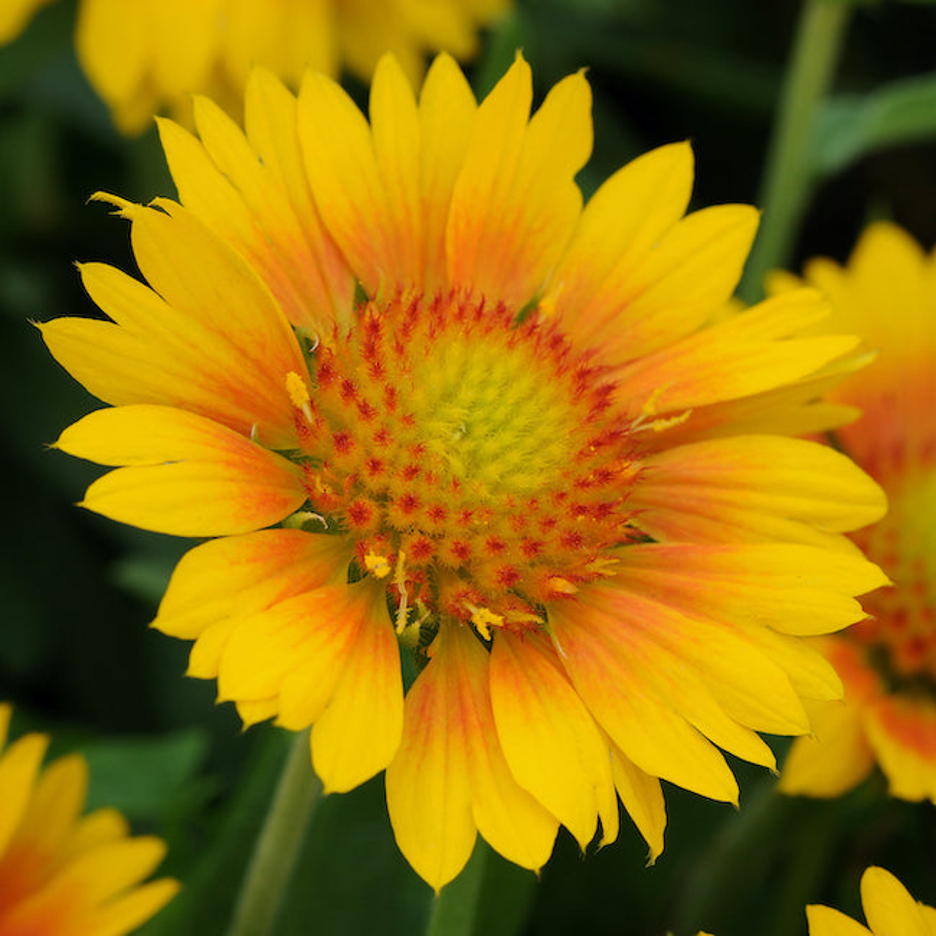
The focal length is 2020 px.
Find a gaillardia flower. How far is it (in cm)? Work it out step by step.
Position in the image: (474, 454)
Edge pixels: (163, 126), (768, 765)
Size in pixels = sqrt((768 - 163)^2 + (765 - 126)^2) = 880 px
True size ≈ 7.5 cm
Depth = focal length * true size / size in pixels = 2020 * 7.5 / 880 = 17.2 cm
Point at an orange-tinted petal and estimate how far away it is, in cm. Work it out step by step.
Position in the image: (458, 769)
Edge pixels: (441, 631), (464, 864)
Size in pixels = sqrt((464 - 441)^2 + (864 - 631)^2) = 234 px
True size ≈ 1.8 cm
Depth = focal length * true size / size in pixels = 2020 * 1.8 / 234 = 15.5 cm
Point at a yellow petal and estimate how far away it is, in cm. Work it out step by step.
Position in the image: (755, 583)
Edge pixels: (619, 572), (884, 583)
Size in pixels = sqrt((884 - 619)^2 + (583 - 572)^2) = 265 px
True size ≈ 2.2 cm
Depth = focal length * true size / size in pixels = 2020 * 2.2 / 265 = 16.8 cm
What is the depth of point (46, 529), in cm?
25.1
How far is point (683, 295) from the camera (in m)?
0.19
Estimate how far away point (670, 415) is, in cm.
18.5
